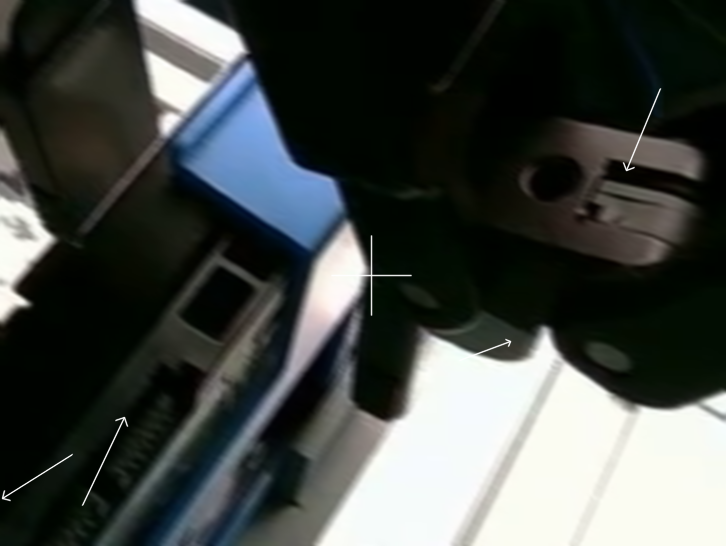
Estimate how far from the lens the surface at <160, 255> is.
Around 11.9 centimetres

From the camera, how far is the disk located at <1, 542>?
Around 10.4 centimetres

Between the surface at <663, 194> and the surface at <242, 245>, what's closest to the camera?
The surface at <663, 194>

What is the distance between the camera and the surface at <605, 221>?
Around 10.1 centimetres

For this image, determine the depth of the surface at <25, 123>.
Around 12.6 centimetres

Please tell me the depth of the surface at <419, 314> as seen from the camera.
Around 11.8 centimetres

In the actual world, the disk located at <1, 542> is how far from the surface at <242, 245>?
Around 4.1 centimetres

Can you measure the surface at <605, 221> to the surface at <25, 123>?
Around 7.0 centimetres

